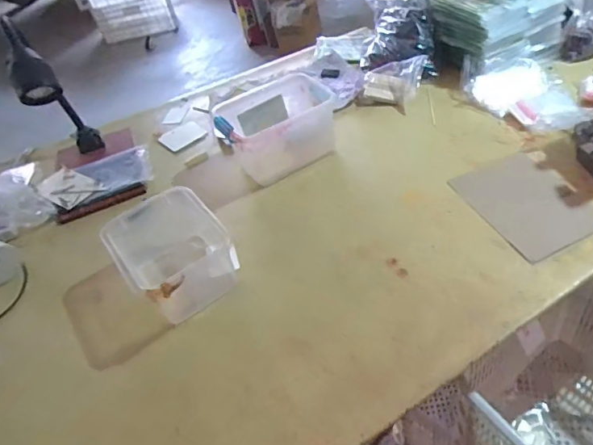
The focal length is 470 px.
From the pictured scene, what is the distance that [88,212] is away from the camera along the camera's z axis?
3.786ft

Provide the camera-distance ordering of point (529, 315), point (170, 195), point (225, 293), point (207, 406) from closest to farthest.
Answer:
1. point (529, 315)
2. point (207, 406)
3. point (225, 293)
4. point (170, 195)

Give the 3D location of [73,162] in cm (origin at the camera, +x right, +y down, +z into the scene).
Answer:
(-64.0, -17.8, 145.9)

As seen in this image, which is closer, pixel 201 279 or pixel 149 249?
pixel 201 279

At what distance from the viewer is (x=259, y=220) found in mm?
1078

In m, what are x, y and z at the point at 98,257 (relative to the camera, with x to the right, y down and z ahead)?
(-0.400, 0.069, 1.033)

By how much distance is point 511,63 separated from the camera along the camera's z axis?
1272 millimetres

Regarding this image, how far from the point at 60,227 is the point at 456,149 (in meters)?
0.946

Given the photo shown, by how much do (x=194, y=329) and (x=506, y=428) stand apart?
22.69 inches

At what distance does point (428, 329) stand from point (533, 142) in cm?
57.9

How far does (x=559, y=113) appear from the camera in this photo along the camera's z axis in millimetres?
1059

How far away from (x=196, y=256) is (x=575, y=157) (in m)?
0.877

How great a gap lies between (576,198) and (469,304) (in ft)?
1.150

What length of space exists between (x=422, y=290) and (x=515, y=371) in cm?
40.7

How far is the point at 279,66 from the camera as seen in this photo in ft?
5.319

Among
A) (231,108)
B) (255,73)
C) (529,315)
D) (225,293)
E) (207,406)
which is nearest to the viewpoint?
(529,315)

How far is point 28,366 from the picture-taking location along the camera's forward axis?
91.1 cm

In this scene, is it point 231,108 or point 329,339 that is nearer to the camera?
point 329,339

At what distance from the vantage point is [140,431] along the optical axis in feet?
2.760

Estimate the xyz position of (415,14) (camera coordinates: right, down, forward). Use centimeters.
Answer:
(37.9, -65.9, 140.7)

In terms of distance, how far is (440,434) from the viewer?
120.7 cm

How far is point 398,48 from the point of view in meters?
1.415
